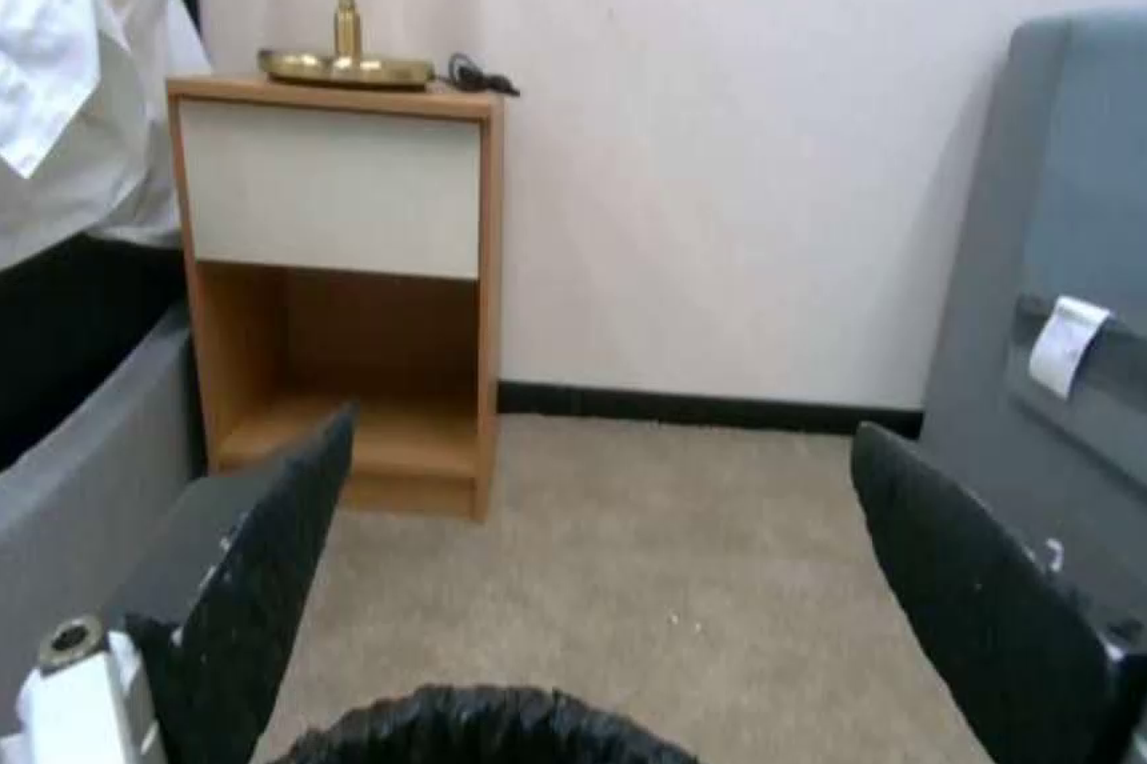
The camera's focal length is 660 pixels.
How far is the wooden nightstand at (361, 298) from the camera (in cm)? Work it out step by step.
Actual size ≈ 40.4 cm
Endpoints: (190, 294), (498, 302)
Apparent size = √((498 - 190)² + (302 - 294)²) = 308 px
Distance from the camera = focal length × actual size / apparent size = 660 × 40.4 / 308 = 86.6 cm
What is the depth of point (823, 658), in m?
0.801
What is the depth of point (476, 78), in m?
1.037
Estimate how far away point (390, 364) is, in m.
1.211
